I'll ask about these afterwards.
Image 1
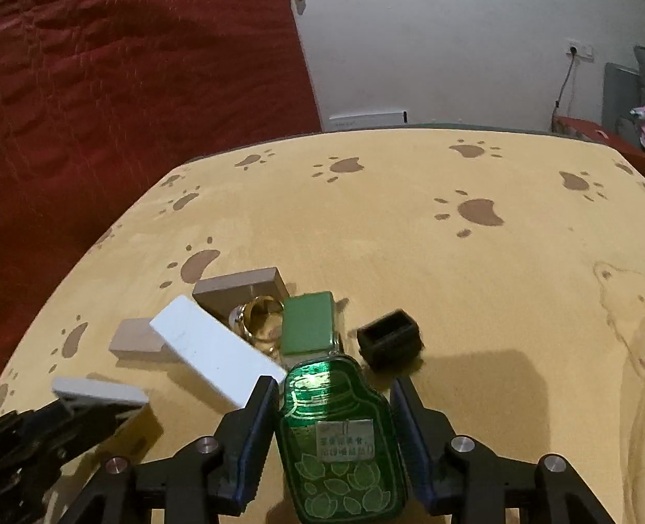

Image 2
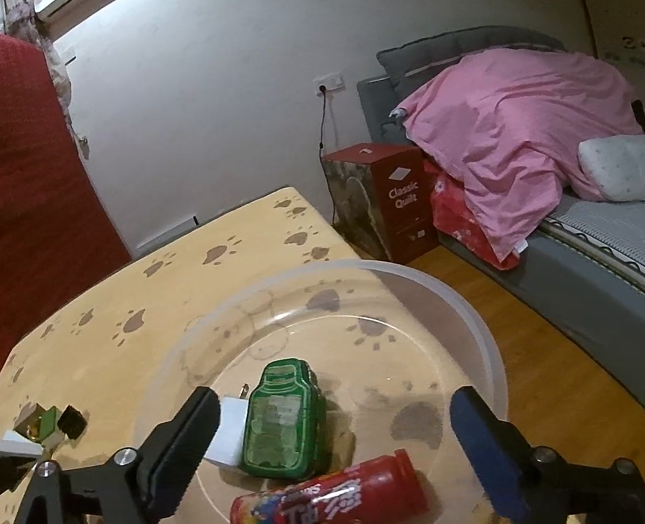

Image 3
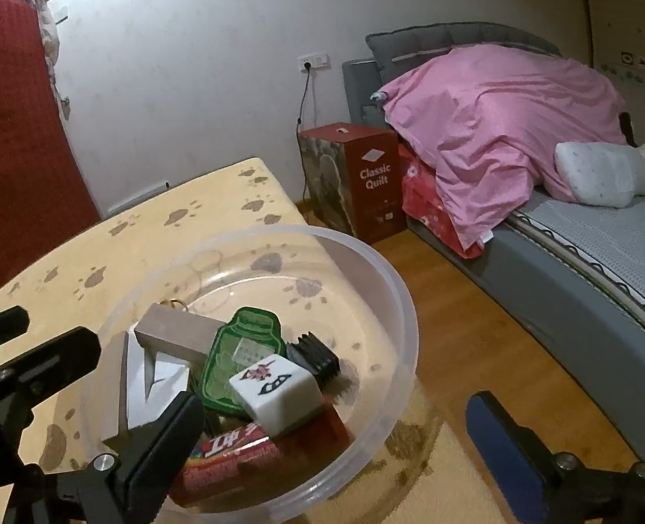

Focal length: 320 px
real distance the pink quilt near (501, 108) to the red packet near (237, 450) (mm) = 1142
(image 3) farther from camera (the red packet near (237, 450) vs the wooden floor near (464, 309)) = wooden floor
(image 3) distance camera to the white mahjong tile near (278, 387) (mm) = 120
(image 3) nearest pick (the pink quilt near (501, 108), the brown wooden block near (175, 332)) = brown wooden block
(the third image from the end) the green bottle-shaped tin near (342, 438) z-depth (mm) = 92
